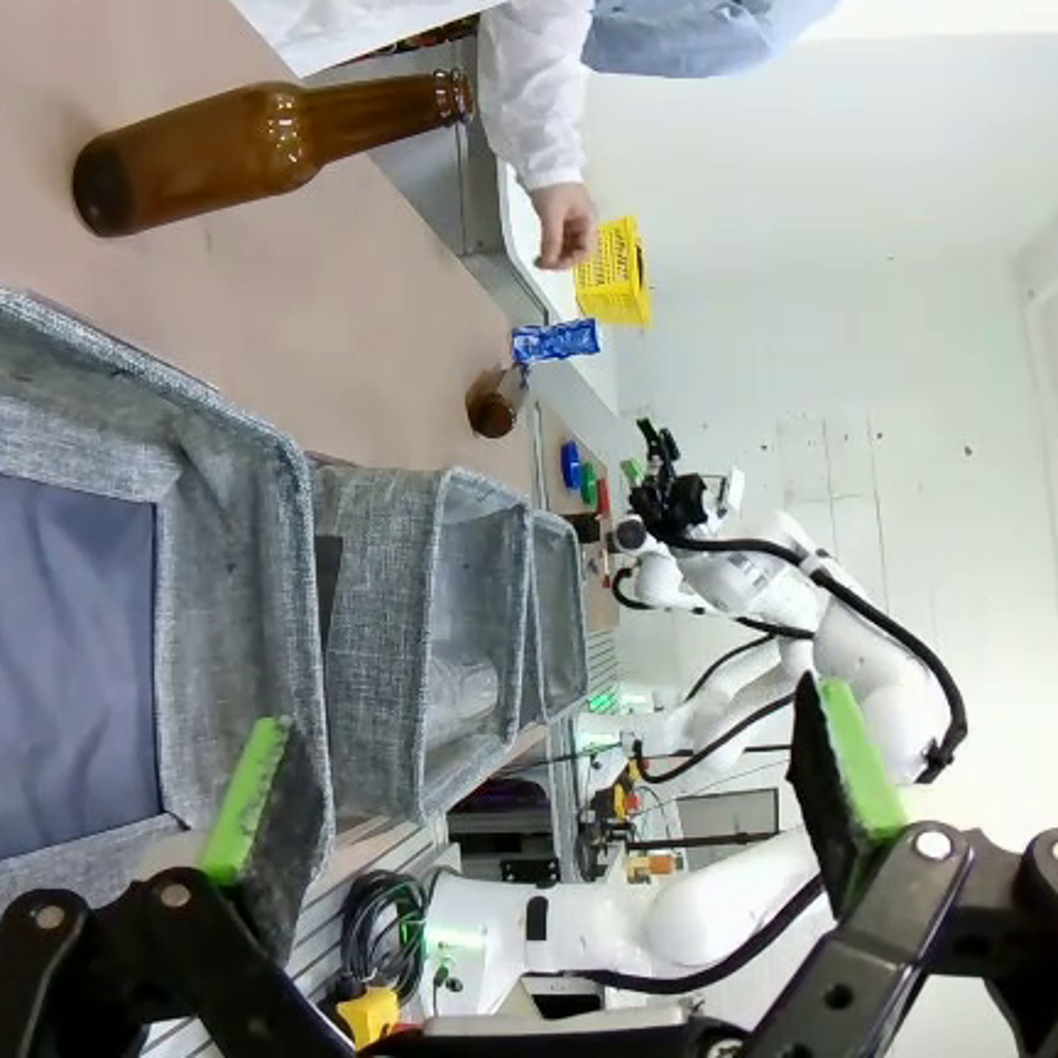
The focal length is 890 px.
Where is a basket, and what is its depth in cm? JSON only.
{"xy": [613, 292], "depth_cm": 236.5}
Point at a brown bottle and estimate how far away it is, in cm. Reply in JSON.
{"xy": [226, 150], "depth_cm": 35.6}
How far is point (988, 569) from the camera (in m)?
3.297
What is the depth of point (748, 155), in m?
2.585
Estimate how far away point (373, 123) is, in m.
0.356
